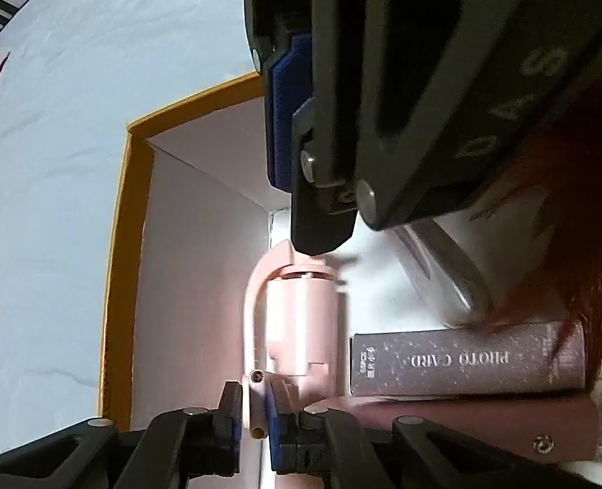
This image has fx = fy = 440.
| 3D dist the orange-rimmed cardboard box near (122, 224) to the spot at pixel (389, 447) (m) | 0.12 |
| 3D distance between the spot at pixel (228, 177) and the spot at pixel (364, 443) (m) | 0.14 |
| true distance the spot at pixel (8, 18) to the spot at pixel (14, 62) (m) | 0.51 |
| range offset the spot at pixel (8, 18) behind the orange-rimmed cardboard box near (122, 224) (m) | 0.78 |
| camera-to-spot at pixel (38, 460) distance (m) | 0.07 |
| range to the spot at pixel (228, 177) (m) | 0.19 |
